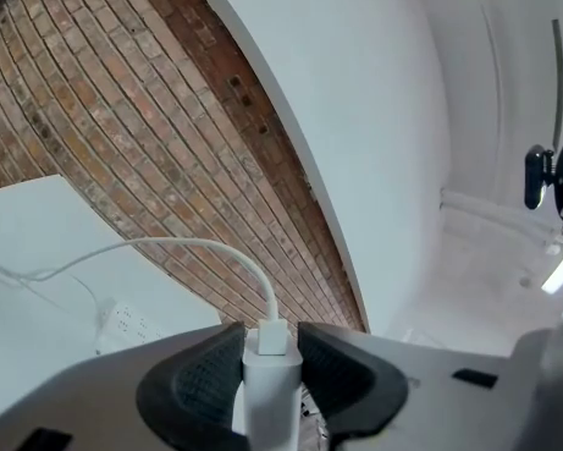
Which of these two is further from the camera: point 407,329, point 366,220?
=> Point 407,329 is deeper.
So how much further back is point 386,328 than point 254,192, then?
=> I'd say 1432 mm.
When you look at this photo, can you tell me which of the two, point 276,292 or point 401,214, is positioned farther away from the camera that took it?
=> Point 401,214 lies farther out.
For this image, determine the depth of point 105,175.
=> Approximately 424 mm.
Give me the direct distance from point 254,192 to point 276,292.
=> Estimated: 560 mm.
